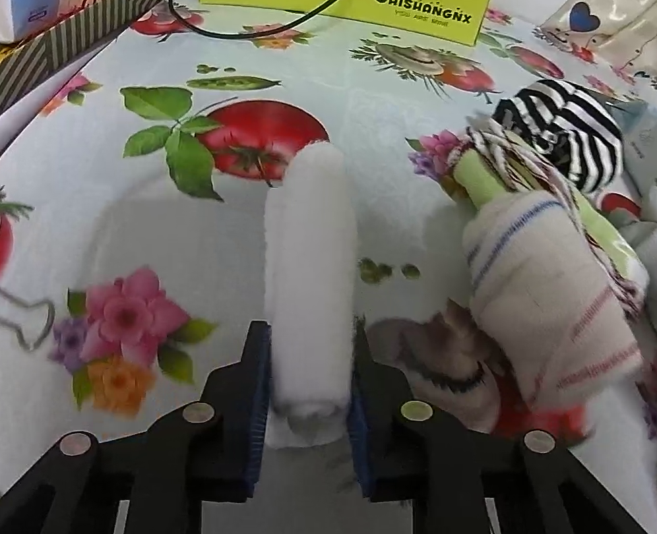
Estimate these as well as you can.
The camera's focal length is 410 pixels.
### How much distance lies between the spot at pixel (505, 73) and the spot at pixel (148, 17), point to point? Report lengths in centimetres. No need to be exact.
The distance is about 32 cm.

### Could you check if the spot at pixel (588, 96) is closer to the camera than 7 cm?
no

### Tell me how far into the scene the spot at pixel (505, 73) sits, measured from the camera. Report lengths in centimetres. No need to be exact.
It's about 32 cm away.

